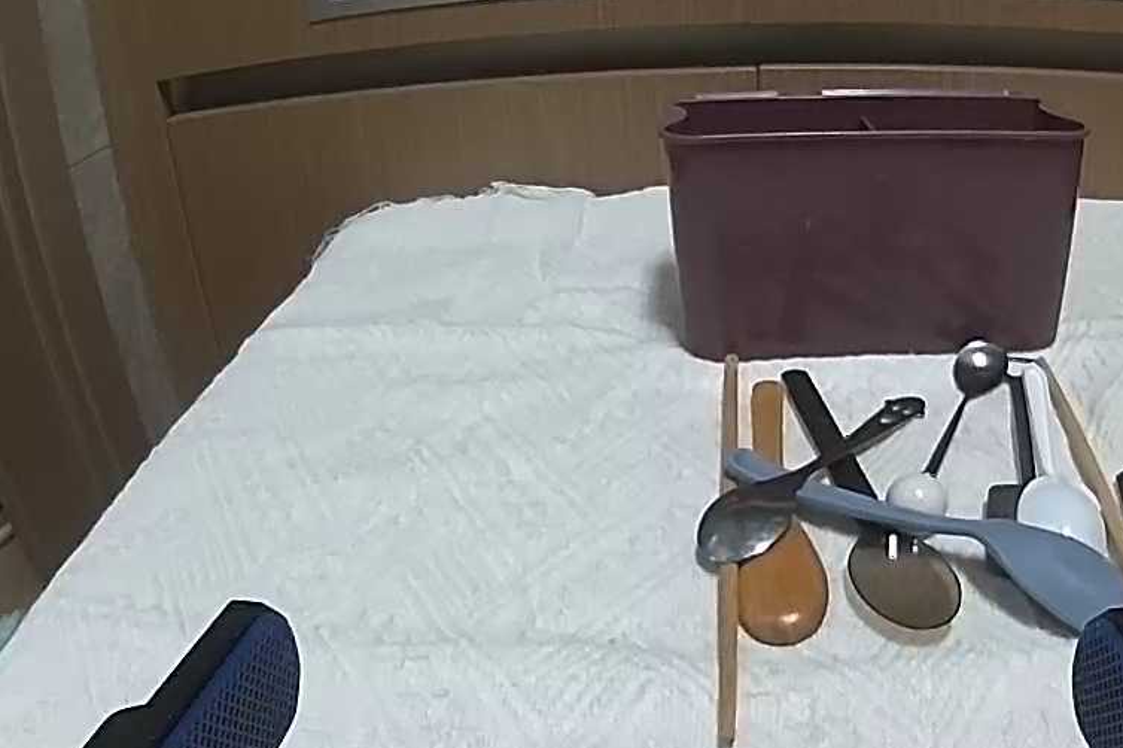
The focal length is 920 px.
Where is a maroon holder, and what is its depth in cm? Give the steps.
Location: (848, 219)
Edge pixels: (672, 227), (1073, 219)
Size in the image = √((1073 - 672)² + (227 - 219)²) = 401 px
True size ≈ 18.2 cm
Distance = focal length × true size / size in the image = 920 × 18.2 / 401 = 41.8 cm
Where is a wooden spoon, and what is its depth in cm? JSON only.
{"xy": [782, 589], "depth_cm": 28.1}
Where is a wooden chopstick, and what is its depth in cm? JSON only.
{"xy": [1080, 447], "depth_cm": 34.0}
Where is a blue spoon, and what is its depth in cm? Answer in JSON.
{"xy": [1055, 568], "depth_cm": 26.3}
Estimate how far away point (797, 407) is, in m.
0.382
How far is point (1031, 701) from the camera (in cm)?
23.7
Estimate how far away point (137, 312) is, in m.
0.669
